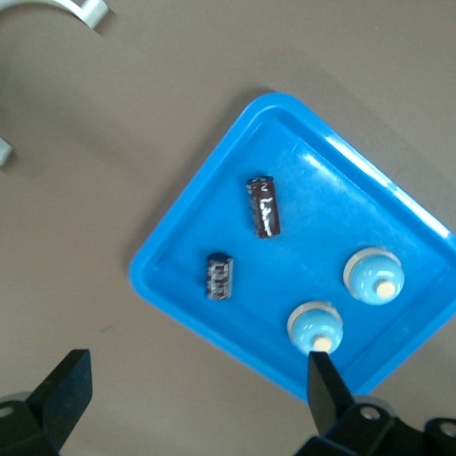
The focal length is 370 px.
Input: Suppose the picture is rotated 360 degrees. Which side of the gripper would the capacitor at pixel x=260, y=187 then be on, right or left?
Output: Right.
Input: To move the blue tray at pixel x=340, y=208 toward the middle of the image, do I slide it right or left?
Output: Left.
Input: Is the claim 'the blue tray at pixel x=340, y=208 is not on the right side of the photo' correct?
Output: No.
Input: Turning the photo 90 degrees so its left edge becomes the bottom, would the capacitor be below or above the gripper?
Output: Above.
